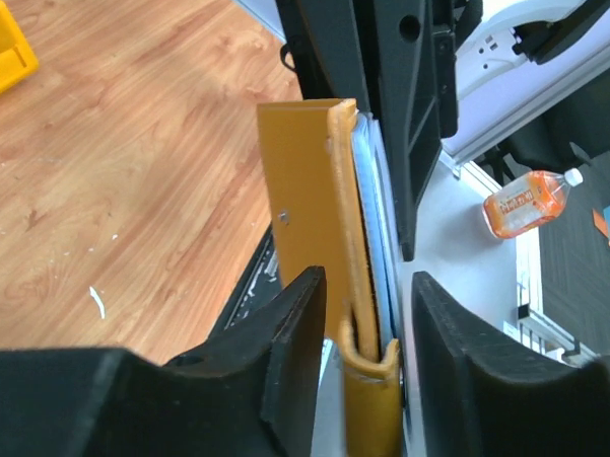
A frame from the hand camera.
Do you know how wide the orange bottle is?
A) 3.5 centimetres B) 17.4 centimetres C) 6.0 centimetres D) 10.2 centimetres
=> D
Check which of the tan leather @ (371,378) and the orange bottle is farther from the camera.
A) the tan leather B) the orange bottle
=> B
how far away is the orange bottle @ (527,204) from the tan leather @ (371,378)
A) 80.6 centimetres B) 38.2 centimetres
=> A
